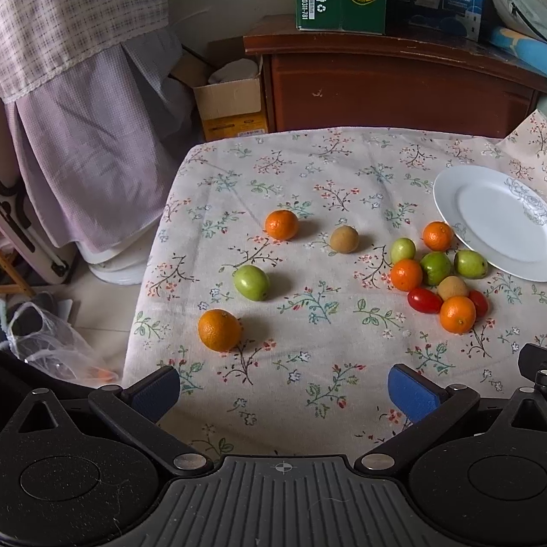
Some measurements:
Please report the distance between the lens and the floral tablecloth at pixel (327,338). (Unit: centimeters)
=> about 26.0 centimeters
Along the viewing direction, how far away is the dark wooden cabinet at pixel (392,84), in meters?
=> about 0.378 meters
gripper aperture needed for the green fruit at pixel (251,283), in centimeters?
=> about 3.5 centimeters
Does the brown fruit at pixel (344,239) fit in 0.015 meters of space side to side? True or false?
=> false
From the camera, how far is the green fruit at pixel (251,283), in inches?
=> about 10.7 inches
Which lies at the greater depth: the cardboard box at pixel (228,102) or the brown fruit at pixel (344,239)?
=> the cardboard box
